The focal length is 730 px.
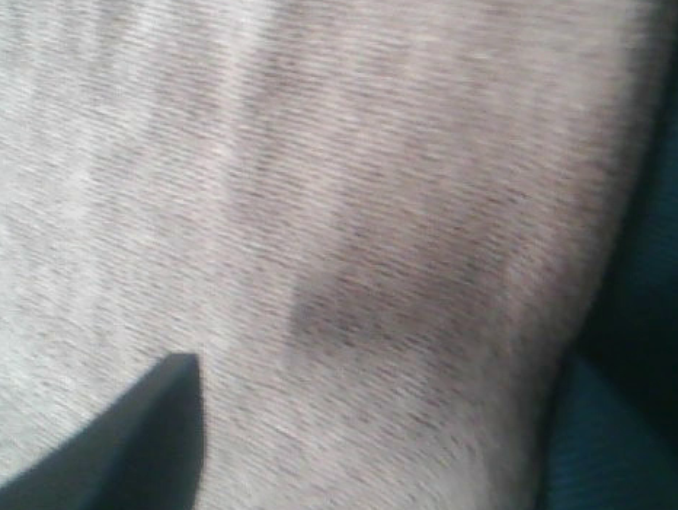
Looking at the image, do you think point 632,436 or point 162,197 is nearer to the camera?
point 632,436

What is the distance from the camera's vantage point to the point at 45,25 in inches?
6.78

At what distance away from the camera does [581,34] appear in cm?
11.1

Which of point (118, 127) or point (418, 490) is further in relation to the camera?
point (118, 127)

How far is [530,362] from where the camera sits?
0.13m

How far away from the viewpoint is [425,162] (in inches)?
5.06

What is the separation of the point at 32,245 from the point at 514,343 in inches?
4.89

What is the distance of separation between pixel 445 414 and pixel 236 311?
50 millimetres

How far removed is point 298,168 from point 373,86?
23 mm

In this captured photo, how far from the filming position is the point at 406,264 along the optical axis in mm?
135

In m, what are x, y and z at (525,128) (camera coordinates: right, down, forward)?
(0.031, -0.021, 0.117)

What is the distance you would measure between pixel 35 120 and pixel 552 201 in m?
0.13

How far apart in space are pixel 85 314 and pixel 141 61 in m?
0.06

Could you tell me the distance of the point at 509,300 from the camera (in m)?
0.12

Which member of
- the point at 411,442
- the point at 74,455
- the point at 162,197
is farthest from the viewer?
the point at 162,197

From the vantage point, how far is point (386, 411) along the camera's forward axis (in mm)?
141

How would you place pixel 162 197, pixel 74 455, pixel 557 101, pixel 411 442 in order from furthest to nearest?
1. pixel 162 197
2. pixel 411 442
3. pixel 557 101
4. pixel 74 455

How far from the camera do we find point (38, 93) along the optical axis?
0.18 meters

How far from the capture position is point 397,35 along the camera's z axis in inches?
5.00

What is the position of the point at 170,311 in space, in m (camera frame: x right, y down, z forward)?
(-0.038, 0.012, 0.166)

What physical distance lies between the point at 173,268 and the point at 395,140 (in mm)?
62

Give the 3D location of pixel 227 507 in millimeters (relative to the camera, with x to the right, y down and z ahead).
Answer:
(-24, 55, 166)

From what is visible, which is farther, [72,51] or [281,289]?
[72,51]
